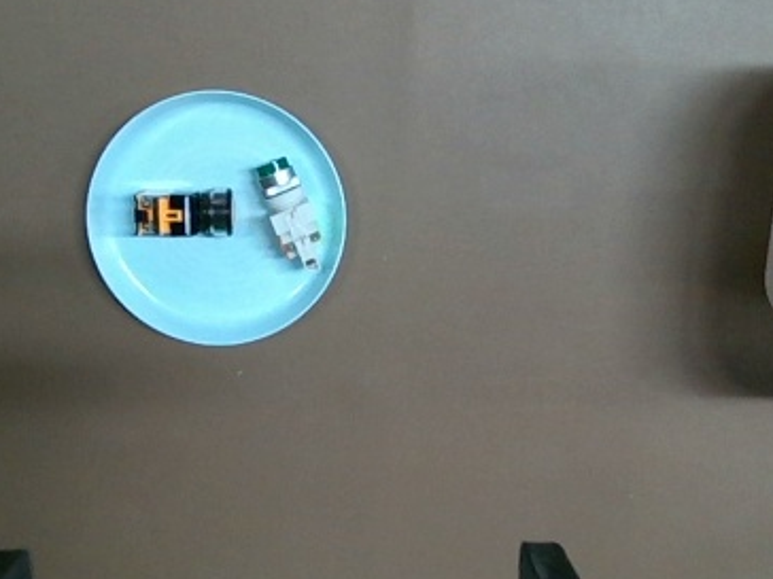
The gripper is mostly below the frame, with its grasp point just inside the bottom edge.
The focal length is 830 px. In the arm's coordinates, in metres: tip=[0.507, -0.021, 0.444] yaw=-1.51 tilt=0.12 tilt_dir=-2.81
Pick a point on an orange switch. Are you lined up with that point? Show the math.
Orange switch: at (183, 217)
Where the gripper would land: (299, 221)
Error right in the picture ≈ -0.083 m
Error up in the picture ≈ 0.002 m
Picture right, in the arm's axes = (cos(yaw), sin(yaw)) = (cos(-1.51), sin(-1.51)) = (0.061, -0.998)
Picture up, in the arm's axes = (-sin(yaw), cos(yaw)) = (0.998, 0.061)
Move = error right * picture right + error up * picture up = -0.083 * (0.061, -0.998) + 0.002 * (0.998, 0.061) = (-0.003, 0.083) m
New position = tip + move = (0.507, -0.021) + (-0.003, 0.083) = (0.504, 0.062) m
Distance to move = sqrt((-0.003)^2 + 0.083^2) = 0.083 m
Lined up (within 0.02 m)? 0.083 >= 0.02, so no
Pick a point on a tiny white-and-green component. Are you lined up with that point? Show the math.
Tiny white-and-green component: at (287, 221)
Where the gripper would land: (299, 221)
Error right in the picture ≈ -0.008 m
Error up in the picture ≈ -0.001 m
Picture right, in the arm's axes = (cos(yaw), sin(yaw)) = (cos(-1.51), sin(-1.51)) = (0.061, -0.998)
Picture up, in the arm's axes = (-sin(yaw), cos(yaw)) = (0.998, 0.061)
Move = error right * picture right + error up * picture up = -0.008 * (0.061, -0.998) + (-0.001) * (0.998, 0.061) = (-0.001, 0.008) m
New position = tip + move = (0.507, -0.021) + (-0.001, 0.008) = (0.506, -0.013) m
Distance to move = sqrt((-0.001)^2 + 0.008^2) = 0.008 m
Lined up (within 0.02 m)? 0.008 < 0.02, so yes
